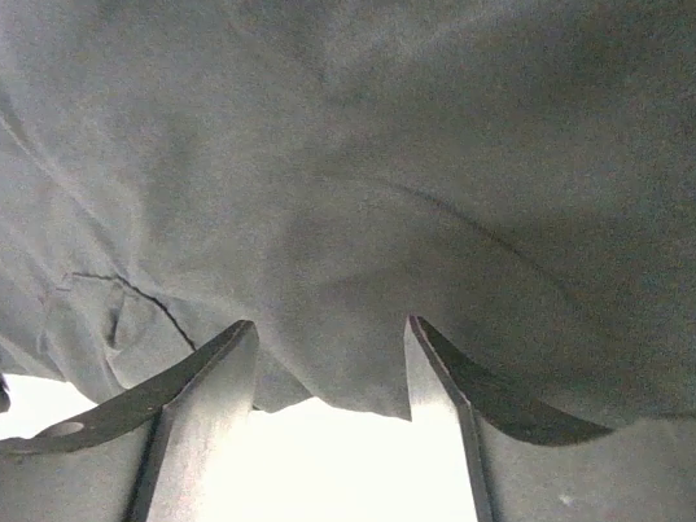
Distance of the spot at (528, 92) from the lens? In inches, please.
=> 4.1in or so.
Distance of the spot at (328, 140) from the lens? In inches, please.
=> 5.2in or so.
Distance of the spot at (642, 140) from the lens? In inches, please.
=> 3.9in or so.
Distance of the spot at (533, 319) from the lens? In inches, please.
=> 5.2in or so.
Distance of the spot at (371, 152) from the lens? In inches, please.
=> 5.1in or so.
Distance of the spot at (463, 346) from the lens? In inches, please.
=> 5.8in or so.
